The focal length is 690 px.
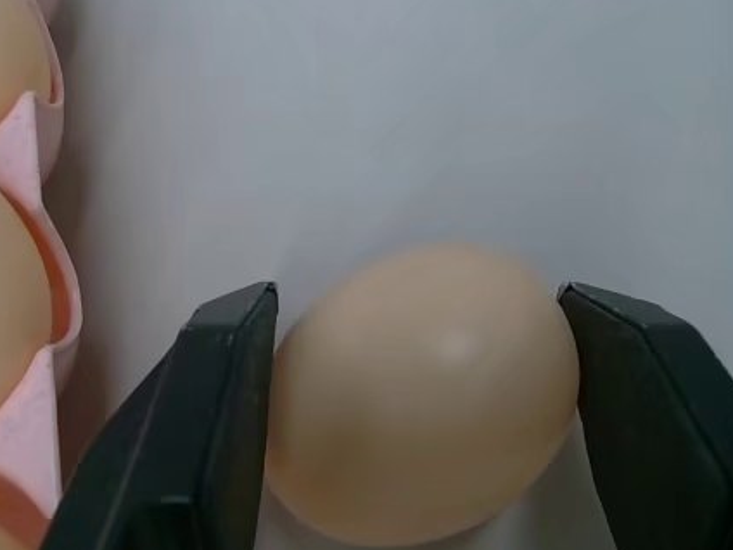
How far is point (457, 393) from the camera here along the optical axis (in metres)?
0.08

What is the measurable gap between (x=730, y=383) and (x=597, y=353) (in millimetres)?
21

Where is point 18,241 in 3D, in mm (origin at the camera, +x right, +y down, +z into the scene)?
(-46, -4, 89)

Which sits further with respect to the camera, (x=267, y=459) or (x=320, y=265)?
(x=320, y=265)

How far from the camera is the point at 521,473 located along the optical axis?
87 mm

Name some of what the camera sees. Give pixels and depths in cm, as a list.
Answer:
- single loose egg (419, 391): 8.2 cm

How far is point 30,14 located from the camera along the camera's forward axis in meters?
0.11

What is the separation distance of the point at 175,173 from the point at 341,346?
6.6 cm

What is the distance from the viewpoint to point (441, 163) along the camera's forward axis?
0.419ft

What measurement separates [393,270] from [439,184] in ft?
0.13

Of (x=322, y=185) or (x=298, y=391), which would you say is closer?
(x=298, y=391)

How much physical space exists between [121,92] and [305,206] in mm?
52

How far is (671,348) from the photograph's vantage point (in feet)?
0.24

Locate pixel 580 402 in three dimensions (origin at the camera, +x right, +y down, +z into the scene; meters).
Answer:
(0.030, 0.018, 0.095)

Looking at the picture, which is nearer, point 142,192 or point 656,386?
point 656,386

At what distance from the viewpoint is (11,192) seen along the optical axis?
0.325ft

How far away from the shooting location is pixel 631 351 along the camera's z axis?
78mm

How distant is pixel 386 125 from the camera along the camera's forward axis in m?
0.13
